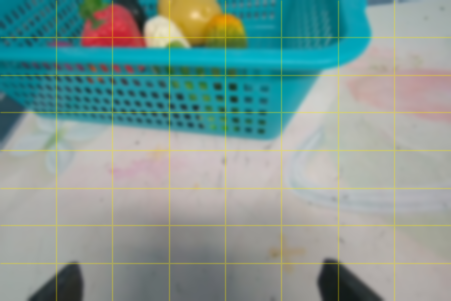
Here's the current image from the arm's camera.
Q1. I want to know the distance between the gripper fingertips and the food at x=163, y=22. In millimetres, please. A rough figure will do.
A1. 274

